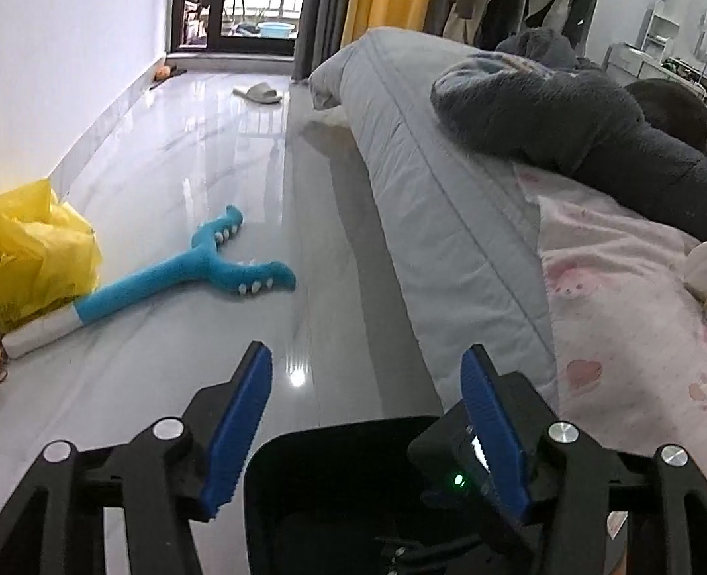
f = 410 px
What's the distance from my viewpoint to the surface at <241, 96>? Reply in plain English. In this image, the depth of the surface at <241, 96> is roughly 159.5 centimeters.
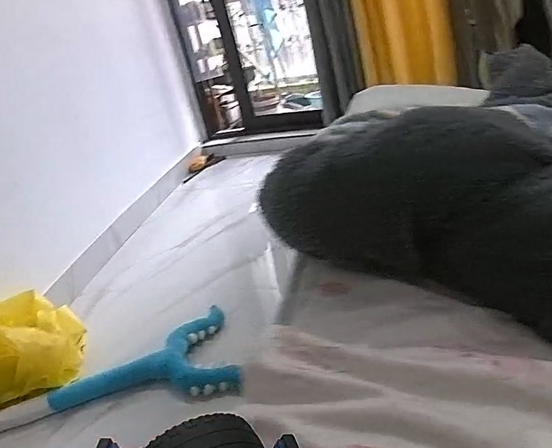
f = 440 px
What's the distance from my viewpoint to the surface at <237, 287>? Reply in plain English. In this image, the depth of the surface at <237, 287> is roughly 119.6 centimeters.
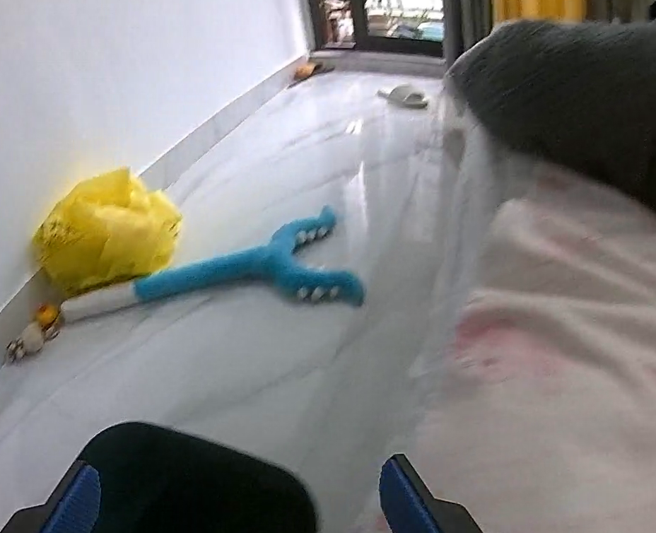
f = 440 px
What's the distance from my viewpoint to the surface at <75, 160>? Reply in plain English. In this image, the depth of the surface at <75, 160> is roughly 90.0 centimeters.
